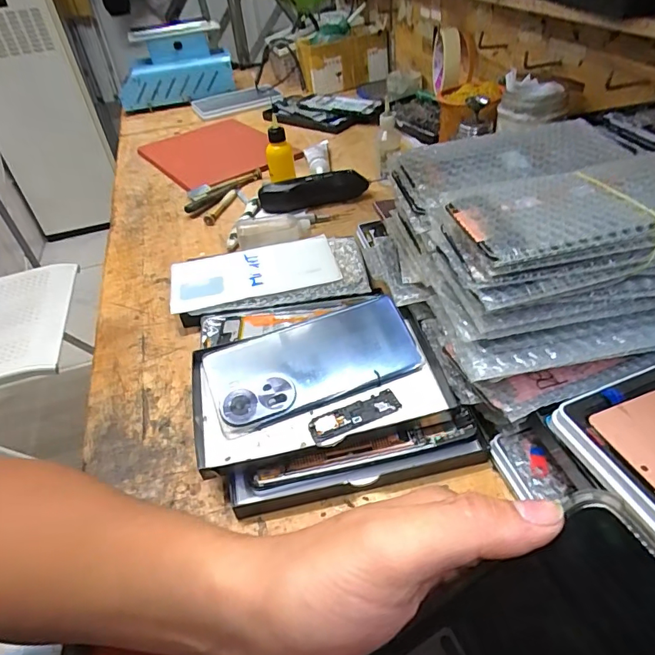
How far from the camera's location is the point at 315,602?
15.4cm

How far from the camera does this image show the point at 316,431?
1.082ft

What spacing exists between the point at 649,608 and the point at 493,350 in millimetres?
178

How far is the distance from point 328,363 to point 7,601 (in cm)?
23.8

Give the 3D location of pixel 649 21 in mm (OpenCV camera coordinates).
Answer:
(243, -231, 355)

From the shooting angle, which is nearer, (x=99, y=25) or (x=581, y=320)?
(x=581, y=320)

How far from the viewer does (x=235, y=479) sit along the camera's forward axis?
1.055ft

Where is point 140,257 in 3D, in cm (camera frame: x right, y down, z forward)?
(-22.1, -8.3, 55.7)

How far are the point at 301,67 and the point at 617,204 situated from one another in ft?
2.602

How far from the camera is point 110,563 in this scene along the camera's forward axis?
0.692ft

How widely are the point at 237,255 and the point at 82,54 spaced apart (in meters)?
1.840

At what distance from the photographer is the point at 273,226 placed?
539 millimetres

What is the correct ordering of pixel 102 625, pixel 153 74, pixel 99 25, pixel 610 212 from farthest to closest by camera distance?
1. pixel 99 25
2. pixel 153 74
3. pixel 610 212
4. pixel 102 625

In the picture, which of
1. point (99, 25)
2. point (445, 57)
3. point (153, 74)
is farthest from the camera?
point (99, 25)

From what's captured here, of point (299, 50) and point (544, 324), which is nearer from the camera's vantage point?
point (544, 324)

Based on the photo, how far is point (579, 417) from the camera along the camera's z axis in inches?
10.32

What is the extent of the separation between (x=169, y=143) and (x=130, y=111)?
207 millimetres

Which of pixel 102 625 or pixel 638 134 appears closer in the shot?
pixel 102 625

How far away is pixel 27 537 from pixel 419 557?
0.645 feet

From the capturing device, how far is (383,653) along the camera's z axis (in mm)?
180

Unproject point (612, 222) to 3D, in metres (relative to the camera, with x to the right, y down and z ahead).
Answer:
(0.164, -0.060, 0.271)

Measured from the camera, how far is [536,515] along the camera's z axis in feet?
0.529

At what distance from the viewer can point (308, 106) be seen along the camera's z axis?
2.675 ft
